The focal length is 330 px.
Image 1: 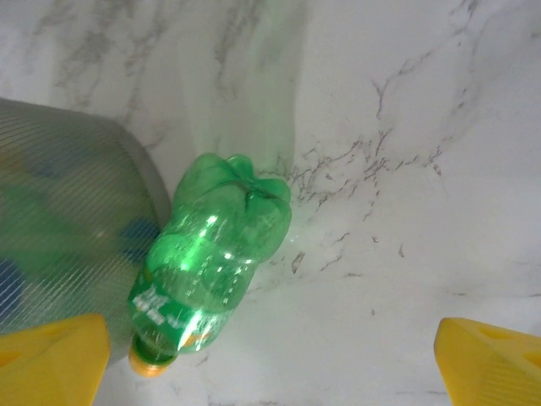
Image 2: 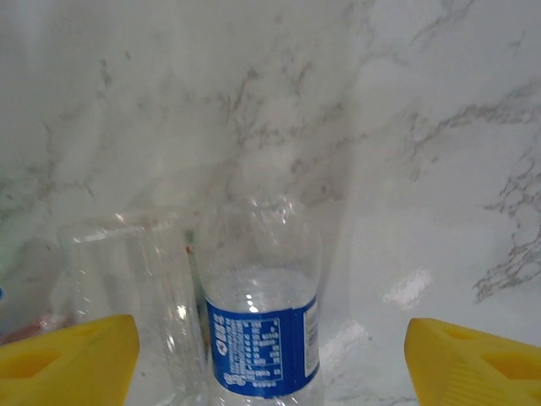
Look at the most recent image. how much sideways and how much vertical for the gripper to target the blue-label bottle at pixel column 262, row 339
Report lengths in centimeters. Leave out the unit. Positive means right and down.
-0.5, 4.5
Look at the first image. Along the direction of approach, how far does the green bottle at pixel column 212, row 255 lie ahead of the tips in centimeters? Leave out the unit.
6.7
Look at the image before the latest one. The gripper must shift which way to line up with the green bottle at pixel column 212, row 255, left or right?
left
